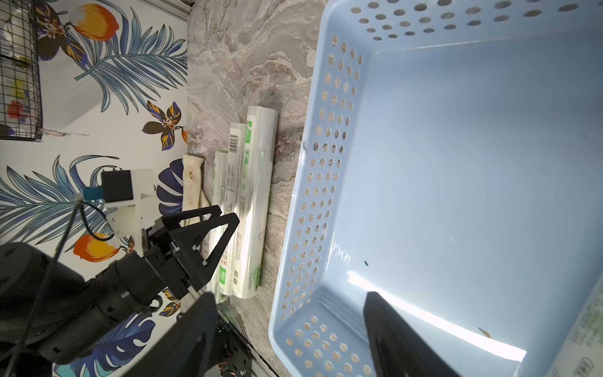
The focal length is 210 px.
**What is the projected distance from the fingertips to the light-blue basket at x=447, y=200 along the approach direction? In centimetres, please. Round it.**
Roughly 10cm

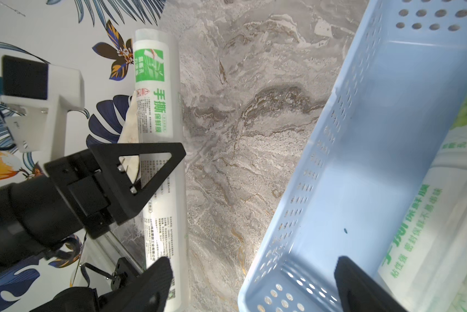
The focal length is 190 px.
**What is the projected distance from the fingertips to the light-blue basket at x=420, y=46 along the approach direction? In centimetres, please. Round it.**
Roughly 18cm

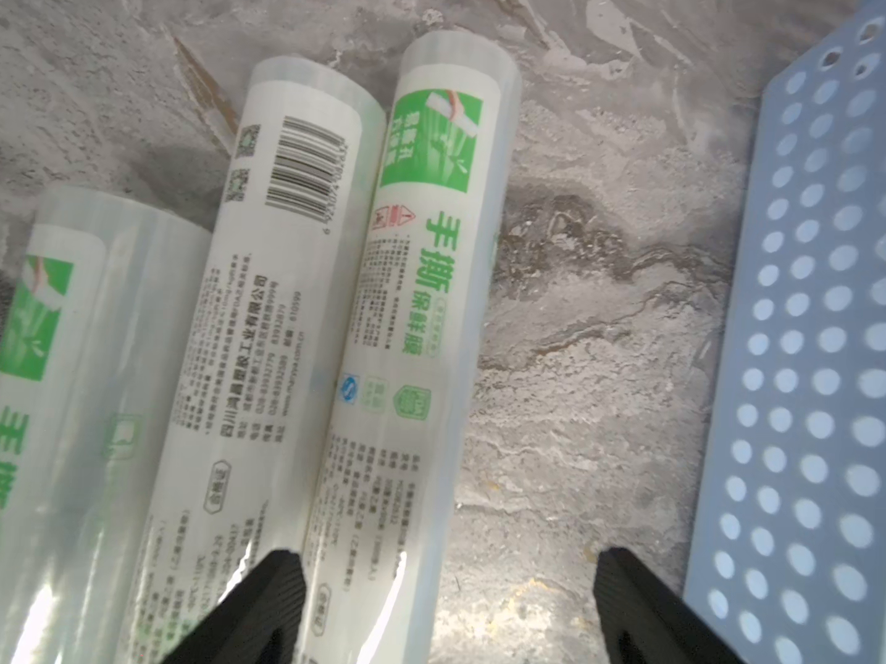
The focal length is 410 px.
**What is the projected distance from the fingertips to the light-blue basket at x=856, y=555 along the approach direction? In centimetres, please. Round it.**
Roughly 2cm

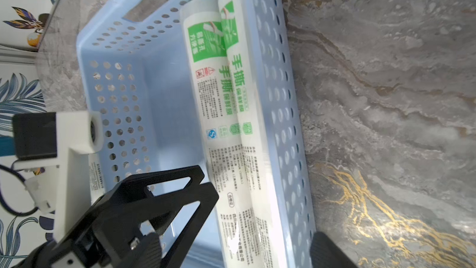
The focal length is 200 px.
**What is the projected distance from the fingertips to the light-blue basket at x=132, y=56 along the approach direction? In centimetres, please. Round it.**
Roughly 26cm

